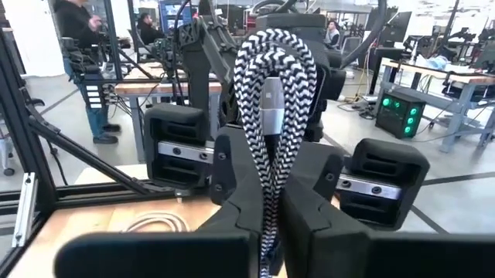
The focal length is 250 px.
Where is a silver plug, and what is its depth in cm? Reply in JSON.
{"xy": [270, 108], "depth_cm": 8.6}
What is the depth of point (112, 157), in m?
2.44
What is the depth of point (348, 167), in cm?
17.7
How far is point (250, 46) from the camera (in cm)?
7.7
